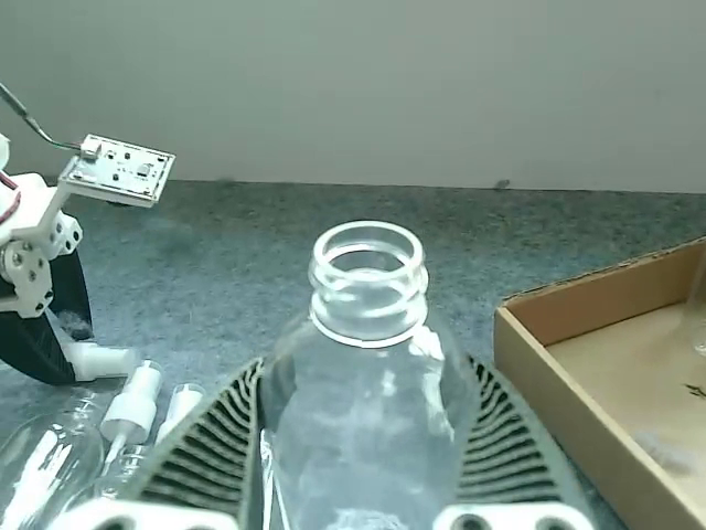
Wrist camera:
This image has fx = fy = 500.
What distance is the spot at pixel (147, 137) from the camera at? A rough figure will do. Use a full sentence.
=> In this image, the depth of the spot at pixel (147, 137) is roughly 51 cm.
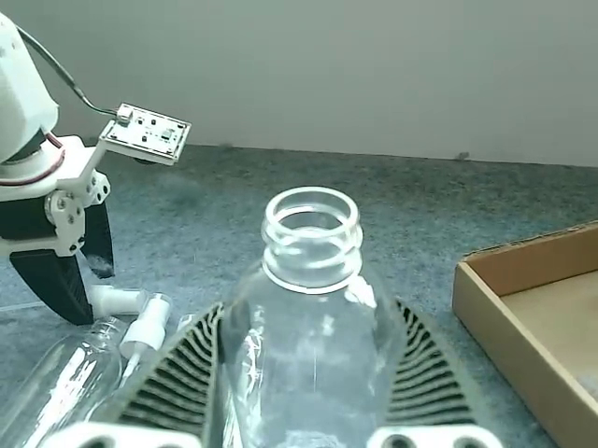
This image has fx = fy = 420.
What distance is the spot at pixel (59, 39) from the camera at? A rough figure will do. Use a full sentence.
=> In this image, the depth of the spot at pixel (59, 39) is roughly 51 cm.
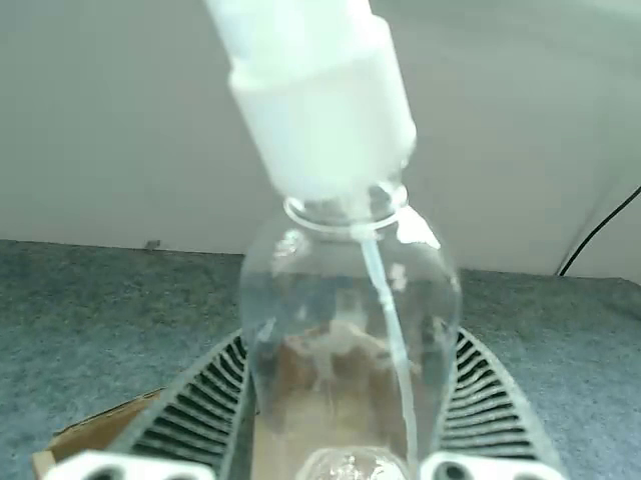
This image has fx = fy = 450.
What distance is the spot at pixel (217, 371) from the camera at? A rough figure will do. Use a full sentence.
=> In this image, the depth of the spot at pixel (217, 371) is roughly 9 cm.
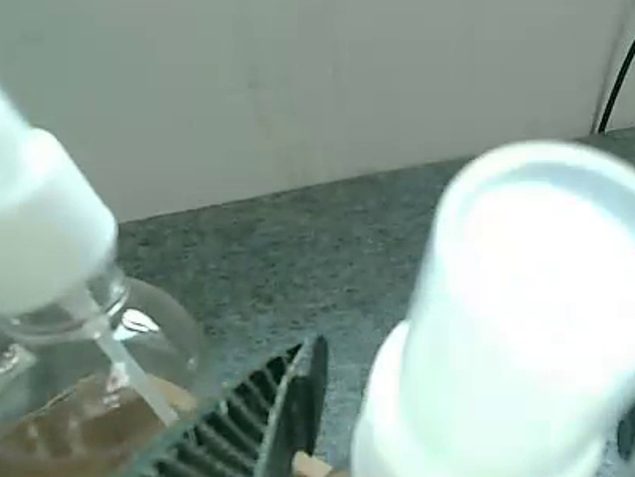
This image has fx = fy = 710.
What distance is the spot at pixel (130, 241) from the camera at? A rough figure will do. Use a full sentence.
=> In this image, the depth of the spot at pixel (130, 241) is roughly 32 cm.
